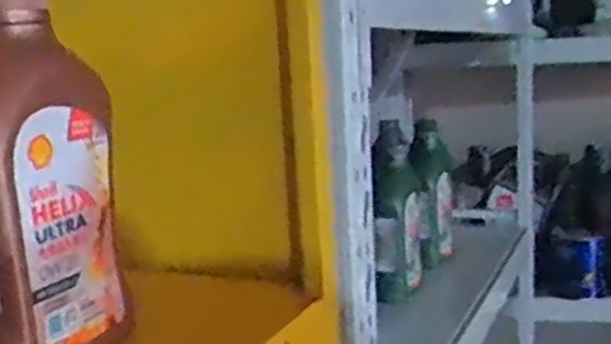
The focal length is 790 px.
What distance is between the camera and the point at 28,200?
422 millimetres

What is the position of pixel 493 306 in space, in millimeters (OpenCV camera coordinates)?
(425, 304, 1801)

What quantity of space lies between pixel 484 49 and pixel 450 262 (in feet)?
1.600

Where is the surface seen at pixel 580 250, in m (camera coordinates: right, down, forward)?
(0.611, 0.173, 1.769)

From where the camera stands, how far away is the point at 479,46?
1.625 m

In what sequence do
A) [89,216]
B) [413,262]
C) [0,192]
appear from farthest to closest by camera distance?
[413,262]
[89,216]
[0,192]

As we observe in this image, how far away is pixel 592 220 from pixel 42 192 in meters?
1.544

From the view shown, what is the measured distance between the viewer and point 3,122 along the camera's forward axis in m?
0.411

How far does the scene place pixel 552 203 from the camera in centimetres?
169.6

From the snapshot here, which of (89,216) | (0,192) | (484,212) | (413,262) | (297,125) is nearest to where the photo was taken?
(0,192)

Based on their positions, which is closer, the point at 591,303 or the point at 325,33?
the point at 325,33

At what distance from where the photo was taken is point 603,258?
1.790 meters

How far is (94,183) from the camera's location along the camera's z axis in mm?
473

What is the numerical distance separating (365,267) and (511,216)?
1.177 m

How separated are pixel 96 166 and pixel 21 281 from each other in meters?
0.087

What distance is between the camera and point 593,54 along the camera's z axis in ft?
5.996

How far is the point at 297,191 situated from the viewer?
1.884ft

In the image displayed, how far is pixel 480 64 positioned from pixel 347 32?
3.886ft

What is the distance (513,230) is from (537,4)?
495mm

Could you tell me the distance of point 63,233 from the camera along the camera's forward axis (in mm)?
446

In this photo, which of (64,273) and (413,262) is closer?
(64,273)

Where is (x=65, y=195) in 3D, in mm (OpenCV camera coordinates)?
(-136, 13, 447)
